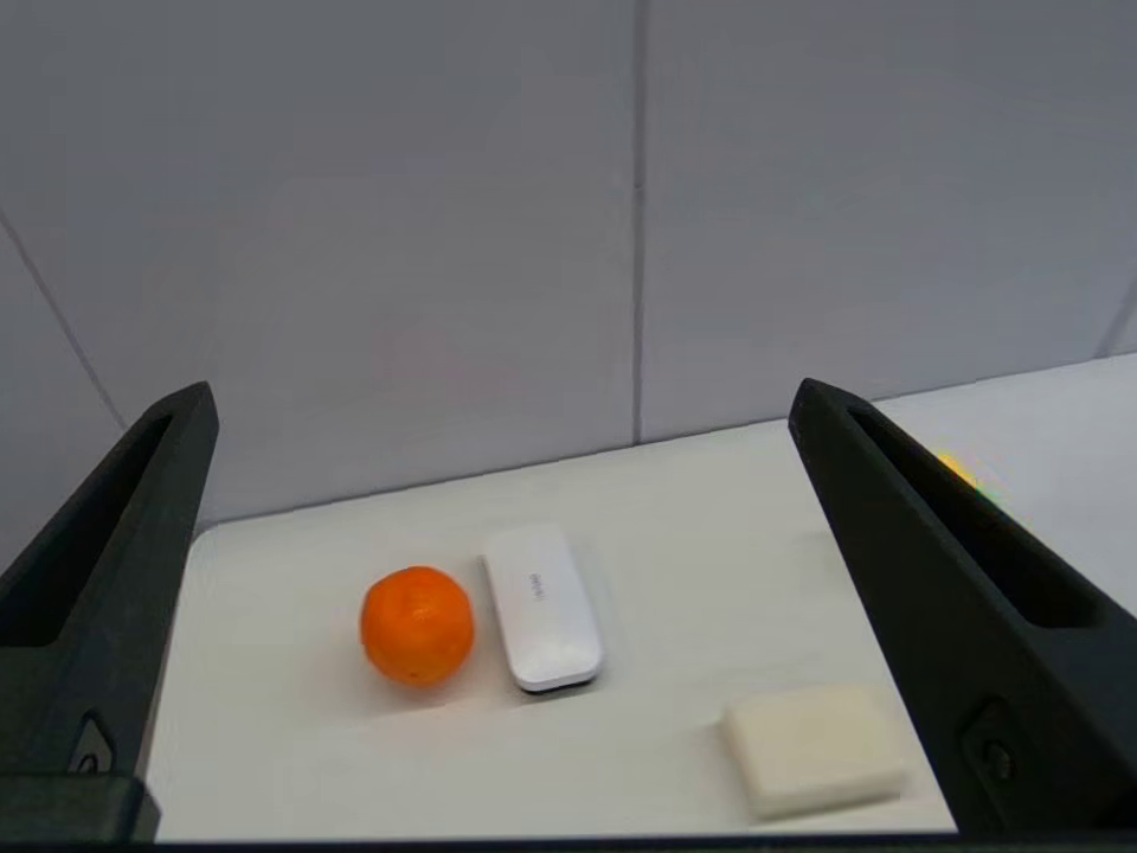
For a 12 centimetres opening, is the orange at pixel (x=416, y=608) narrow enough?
Yes.

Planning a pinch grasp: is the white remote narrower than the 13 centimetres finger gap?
Yes.

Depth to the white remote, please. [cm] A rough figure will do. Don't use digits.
Fifty-one centimetres.

